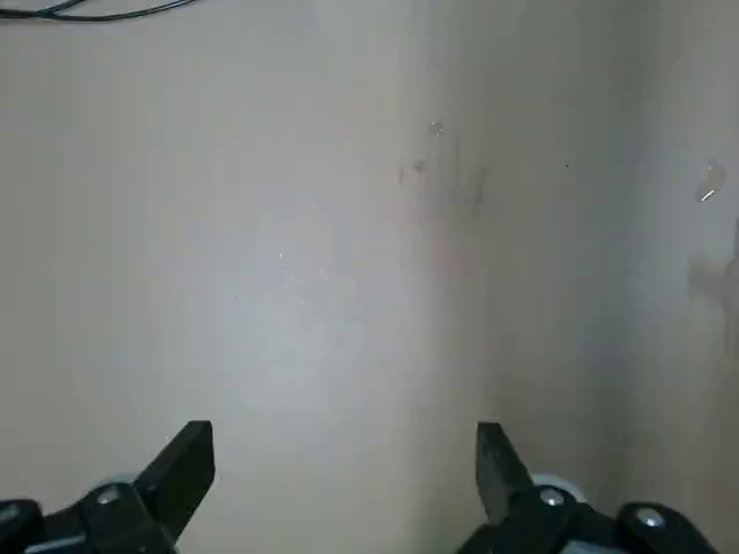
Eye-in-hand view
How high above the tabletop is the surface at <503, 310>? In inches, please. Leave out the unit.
0.0

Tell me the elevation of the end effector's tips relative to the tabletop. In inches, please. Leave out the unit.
17.8

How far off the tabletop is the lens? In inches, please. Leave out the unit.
23.5

